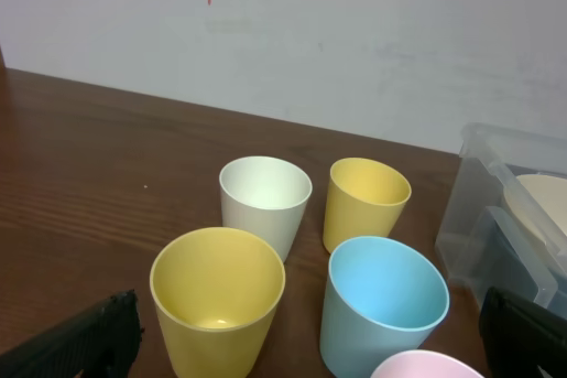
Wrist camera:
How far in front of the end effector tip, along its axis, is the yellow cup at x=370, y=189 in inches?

~9.7 inches

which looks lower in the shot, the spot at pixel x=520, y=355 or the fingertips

The spot at pixel x=520, y=355

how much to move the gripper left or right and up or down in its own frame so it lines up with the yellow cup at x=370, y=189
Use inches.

Right: 2.7 inches / down: 3.7 inches

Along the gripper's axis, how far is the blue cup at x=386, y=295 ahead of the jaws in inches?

~5.3 inches

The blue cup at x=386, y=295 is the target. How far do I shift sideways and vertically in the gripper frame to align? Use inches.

Right: 2.5 inches / down: 5.0 inches

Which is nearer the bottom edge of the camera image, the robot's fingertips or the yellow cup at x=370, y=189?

The robot's fingertips

